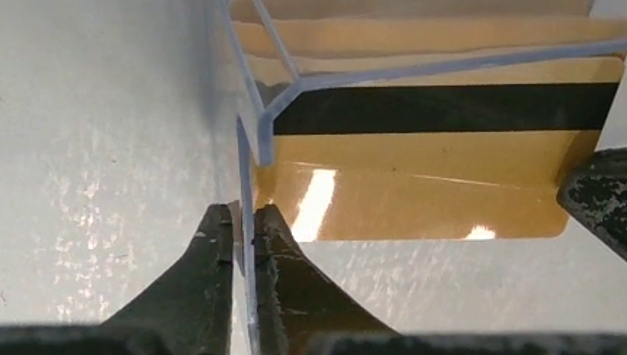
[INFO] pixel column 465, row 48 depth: 135 mm
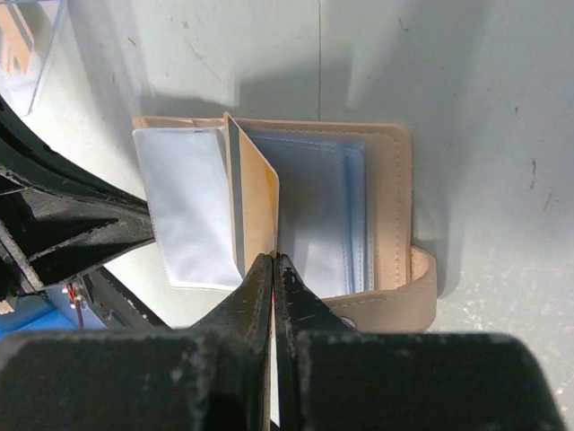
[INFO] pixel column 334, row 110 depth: 130 mm
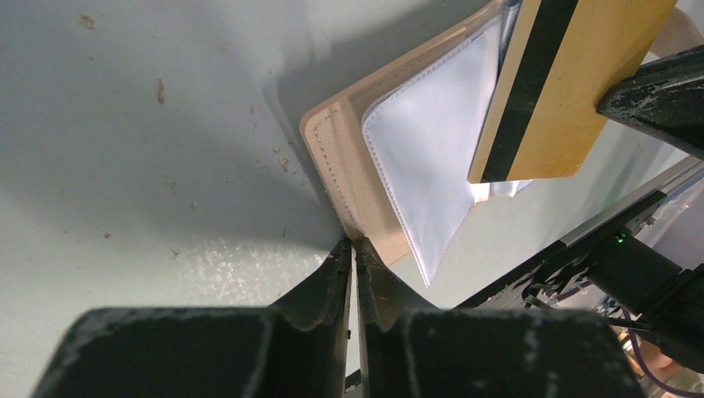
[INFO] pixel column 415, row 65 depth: 108 mm
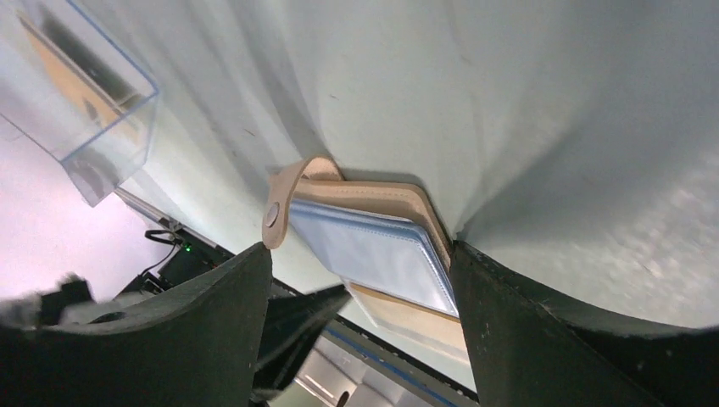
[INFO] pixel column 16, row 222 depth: 607 mm
